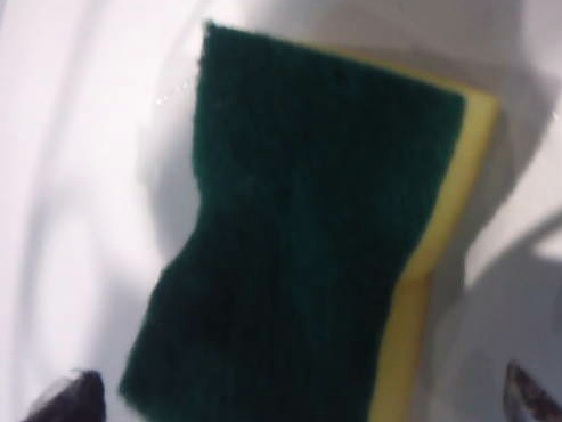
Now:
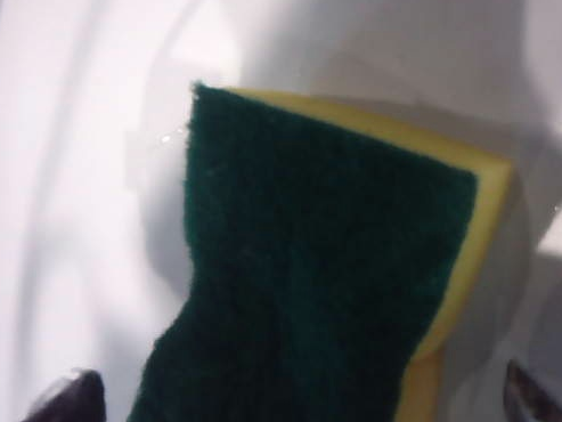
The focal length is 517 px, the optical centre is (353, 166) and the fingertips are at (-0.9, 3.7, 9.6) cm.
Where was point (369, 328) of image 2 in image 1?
[364, 243]
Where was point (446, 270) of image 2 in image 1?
[436, 184]
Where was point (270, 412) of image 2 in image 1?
[271, 327]
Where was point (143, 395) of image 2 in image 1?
[148, 321]
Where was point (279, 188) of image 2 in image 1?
[284, 117]
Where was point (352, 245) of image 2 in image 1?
[351, 167]
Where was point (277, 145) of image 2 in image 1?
[282, 74]
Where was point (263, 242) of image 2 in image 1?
[268, 169]
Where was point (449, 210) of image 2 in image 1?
[439, 127]
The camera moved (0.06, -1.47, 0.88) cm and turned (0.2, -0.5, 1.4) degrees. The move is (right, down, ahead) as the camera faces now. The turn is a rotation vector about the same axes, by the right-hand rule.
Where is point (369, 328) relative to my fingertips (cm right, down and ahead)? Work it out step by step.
In image 1: (364, 243)
Lens distortion: small
Without the rotation = (364, 243) rotated by (-0.2, 0.5, -1.4) degrees = (370, 245)
Disparity in y = 245 - 328 = -83 px
Pixels from centre = 245 - 166 = 79 px
Depth = (focal length * move down - pixels from centre * move ahead) / disparity = (517 * (-1.47) - 79 * 0.88) / (-83) = (-759.99 - 69.52) / (-83) = -829.51 / (-83) = 10.0 cm
Right of the camera = (x - centre x) * depth / focal length = (369 - 353) * 10.0 / 517 = 0.3 cm
Down from the camera = (y - centre y) * depth / focal length = (328 - 166) * 10.0 / 517 = 3.1 cm
From the fingertips = (right, down, depth) - fingertips = (0.3, 3.1, 10.0) - (-0.9, 3.7, 9.6) = (1.2, -0.6, 0.4) cm
Between the fingers? maybe
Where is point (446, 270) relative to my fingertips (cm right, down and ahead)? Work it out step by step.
In image 1: (436, 184)
Lens distortion: small
Without the rotation = (436, 184) rotated by (-0.2, 0.5, -1.4) degrees = (441, 184)
Disparity in y = 184 - 270 = -86 px
Pixels from centre = 184 - 166 = 18 px
Depth = (focal length * move down - pixels from centre * move ahead) / disparity = (517 * (-1.47) - 18 * 0.88) / (-86) = (-759.99 - 15.84) / (-86) = -775.83 / (-86) = 9.0 cm
Right of the camera = (x - centre x) * depth / focal length = (446 - 353) * 9.0 / 517 = 1.6 cm
Down from the camera = (y - centre y) * depth / focal length = (270 - 166) * 9.0 / 517 = 1.8 cm
From the fingertips = (right, down, depth) - fingertips = (1.6, 1.8, 9.0) - (-0.9, 3.7, 9.6) = (2.5, -1.9, -0.6) cm
Between the fingers? no
